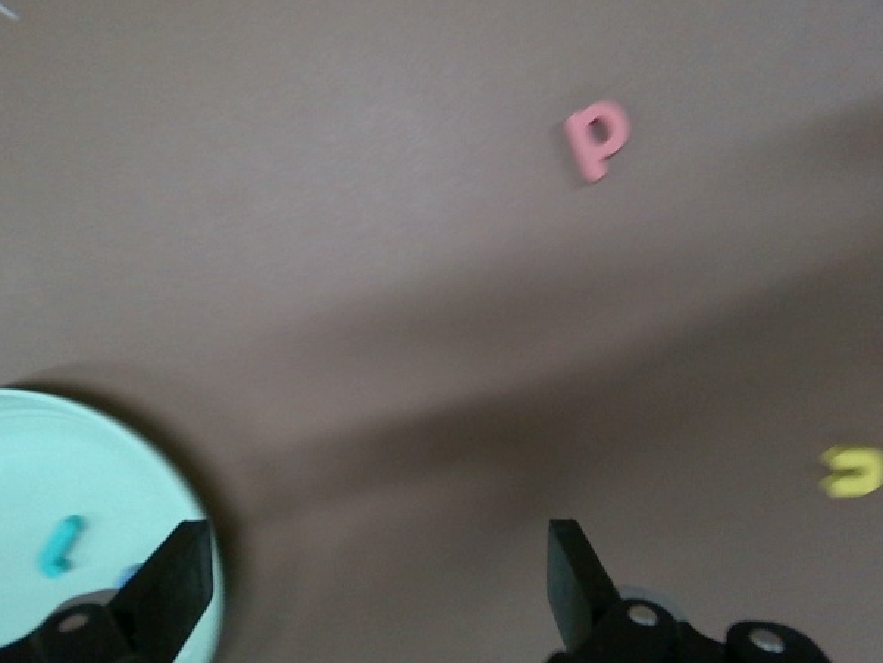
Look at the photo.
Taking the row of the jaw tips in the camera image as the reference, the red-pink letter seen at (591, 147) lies above it.
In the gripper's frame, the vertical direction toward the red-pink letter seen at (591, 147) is up.
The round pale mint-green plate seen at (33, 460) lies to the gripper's left.
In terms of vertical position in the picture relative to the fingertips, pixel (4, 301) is further up.
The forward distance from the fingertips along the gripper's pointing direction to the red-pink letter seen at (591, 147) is 10.6 cm.
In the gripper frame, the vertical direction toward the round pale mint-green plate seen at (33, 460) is down.
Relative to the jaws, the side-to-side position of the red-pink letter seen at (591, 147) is 8.9 cm right.
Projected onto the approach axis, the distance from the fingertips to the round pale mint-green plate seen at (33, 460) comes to 11.9 cm.
